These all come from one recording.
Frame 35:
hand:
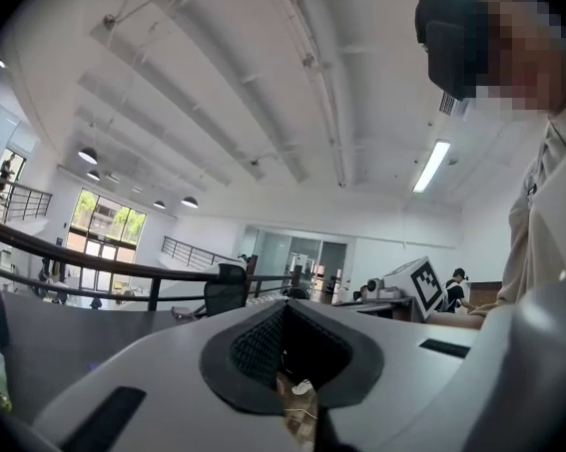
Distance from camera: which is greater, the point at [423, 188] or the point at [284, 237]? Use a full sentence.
Given the point at [423, 188] and the point at [284, 237], the farther one from the lens is the point at [284, 237].
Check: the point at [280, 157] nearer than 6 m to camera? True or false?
True.
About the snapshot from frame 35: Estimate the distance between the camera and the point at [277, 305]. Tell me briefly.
The depth of the point at [277, 305] is 0.10 m.
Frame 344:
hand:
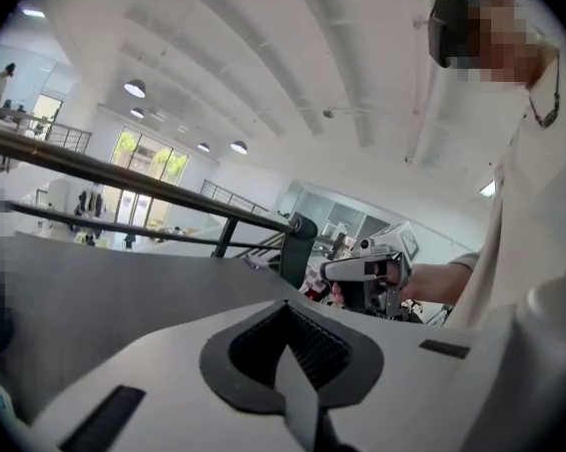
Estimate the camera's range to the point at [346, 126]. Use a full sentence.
The camera is separated from the point at [346, 126] by 2.89 m.
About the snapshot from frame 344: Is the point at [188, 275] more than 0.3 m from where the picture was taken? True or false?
True.
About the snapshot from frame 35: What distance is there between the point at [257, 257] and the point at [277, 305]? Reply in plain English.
Straight-line distance, the point at [257, 257] to the point at [277, 305]: 3.98 m.
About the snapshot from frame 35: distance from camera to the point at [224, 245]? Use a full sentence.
From the lens, the point at [224, 245] is about 4.64 m away.
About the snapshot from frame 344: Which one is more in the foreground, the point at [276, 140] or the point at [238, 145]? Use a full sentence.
Looking at the point at [276, 140] and the point at [238, 145], what sits nearer the lens is the point at [238, 145].
